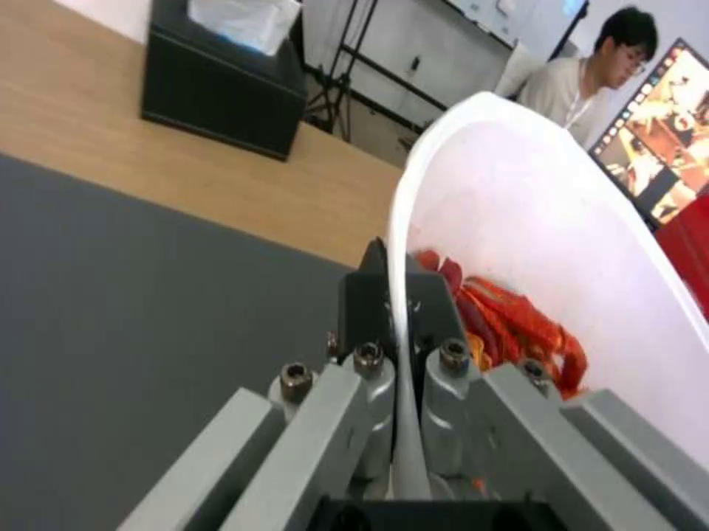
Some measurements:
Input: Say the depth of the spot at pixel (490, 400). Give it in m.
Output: ~0.080 m
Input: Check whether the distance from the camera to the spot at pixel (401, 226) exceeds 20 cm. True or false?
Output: False
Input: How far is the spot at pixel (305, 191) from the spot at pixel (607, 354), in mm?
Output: ~419 mm
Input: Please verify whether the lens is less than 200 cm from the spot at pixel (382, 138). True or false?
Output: False
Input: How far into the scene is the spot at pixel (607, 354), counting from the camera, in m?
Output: ~0.208 m
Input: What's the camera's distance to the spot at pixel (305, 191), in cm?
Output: ~54.1 cm
